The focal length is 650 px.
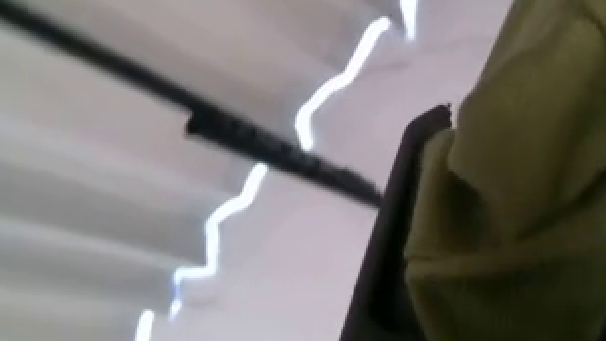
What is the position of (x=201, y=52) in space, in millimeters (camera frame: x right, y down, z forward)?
(-209, -251, 1408)

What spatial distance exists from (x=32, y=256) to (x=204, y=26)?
62.6cm

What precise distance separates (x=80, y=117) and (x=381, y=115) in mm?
636

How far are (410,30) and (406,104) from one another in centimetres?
18.7

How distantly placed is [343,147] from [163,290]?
2.001 ft

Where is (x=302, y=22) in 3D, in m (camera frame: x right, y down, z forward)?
(0.003, -0.331, 1.450)

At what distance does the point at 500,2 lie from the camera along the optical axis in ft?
4.410

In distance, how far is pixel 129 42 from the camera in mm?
1313

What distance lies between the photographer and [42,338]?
1.656m

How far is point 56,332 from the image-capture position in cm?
166.5

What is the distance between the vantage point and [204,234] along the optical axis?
172.3 cm

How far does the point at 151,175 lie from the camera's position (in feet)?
5.090

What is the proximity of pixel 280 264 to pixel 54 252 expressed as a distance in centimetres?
49.3

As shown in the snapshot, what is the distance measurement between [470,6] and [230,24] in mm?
528

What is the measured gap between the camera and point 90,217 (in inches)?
59.55

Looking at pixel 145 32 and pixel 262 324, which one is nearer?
pixel 145 32

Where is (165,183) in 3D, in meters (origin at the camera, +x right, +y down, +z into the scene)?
(-0.314, 0.030, 1.583)

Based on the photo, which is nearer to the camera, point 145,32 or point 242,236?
point 145,32

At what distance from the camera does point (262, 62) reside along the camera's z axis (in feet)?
4.865

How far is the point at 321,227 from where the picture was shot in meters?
1.511
